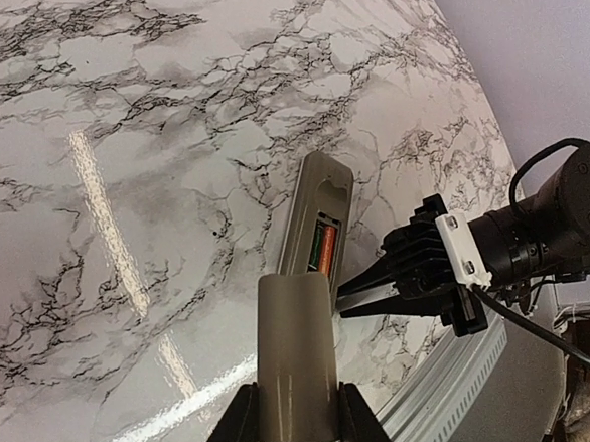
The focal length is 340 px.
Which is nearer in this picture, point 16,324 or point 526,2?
point 16,324

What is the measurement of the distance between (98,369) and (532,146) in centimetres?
76.4

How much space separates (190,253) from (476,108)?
55.2 centimetres

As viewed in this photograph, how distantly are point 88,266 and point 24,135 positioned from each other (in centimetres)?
9.5

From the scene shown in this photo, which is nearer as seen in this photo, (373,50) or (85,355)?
(85,355)

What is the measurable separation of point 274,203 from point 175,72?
12.7 cm

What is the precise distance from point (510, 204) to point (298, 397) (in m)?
0.213

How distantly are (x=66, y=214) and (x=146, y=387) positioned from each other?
11.6cm

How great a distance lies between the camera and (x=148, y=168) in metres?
0.208

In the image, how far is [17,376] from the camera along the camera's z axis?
137 millimetres

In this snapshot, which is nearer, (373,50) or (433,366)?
(433,366)

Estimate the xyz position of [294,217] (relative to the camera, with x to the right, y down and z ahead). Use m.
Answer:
(0.000, -0.002, 0.248)

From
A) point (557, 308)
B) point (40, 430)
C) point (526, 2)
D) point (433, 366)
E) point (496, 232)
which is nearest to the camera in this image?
point (40, 430)

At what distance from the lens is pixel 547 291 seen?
0.590 meters

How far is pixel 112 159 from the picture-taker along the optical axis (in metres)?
0.196

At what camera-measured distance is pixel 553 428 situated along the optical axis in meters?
0.564

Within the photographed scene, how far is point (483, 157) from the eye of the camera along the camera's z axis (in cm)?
49.6

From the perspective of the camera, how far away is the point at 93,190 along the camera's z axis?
0.608 feet

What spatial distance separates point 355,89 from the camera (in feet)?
1.118

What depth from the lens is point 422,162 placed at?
0.382 m

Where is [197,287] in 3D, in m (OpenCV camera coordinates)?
(-0.063, 0.043, 0.212)

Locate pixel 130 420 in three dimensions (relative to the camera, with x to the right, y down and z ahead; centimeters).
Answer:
(-10.1, 12.2, 16.8)

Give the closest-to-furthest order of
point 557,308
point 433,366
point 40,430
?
point 40,430, point 433,366, point 557,308
